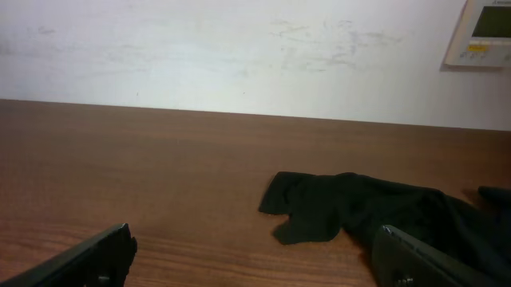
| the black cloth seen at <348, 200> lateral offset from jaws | Right by 12.6 centimeters. |
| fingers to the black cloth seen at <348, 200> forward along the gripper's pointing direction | 21.1 centimeters. |
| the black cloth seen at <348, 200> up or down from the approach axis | Down. |
